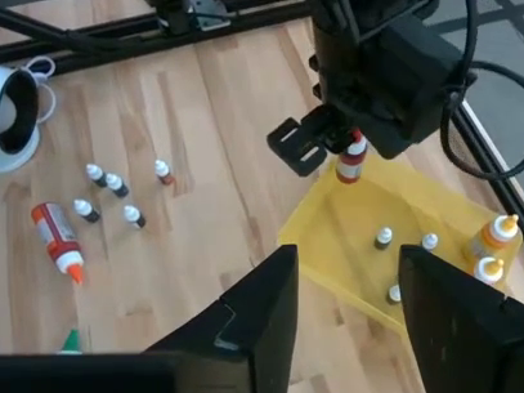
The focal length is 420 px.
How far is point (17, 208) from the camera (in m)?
0.573
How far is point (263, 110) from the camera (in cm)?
66.2
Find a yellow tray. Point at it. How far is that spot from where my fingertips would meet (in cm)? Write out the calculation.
Where the fingertips would meet: pixel (358, 267), depth ≈ 10.9 cm
Yellow tray: pixel (394, 199), depth ≈ 59.9 cm
Ahead = object depth - fingertip depth = 59.9 - 10.9 = 49.0 cm
Right of the fingertips ≈ 10.0 cm
Down from the fingertips ≈ -1.5 cm
Total distance = sqrt(ahead^2 + right^2 + down^2) = sqrt(49.0^2 + 10.0^2 + (-1.5)^2) = 50.0 cm
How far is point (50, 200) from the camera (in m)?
0.581
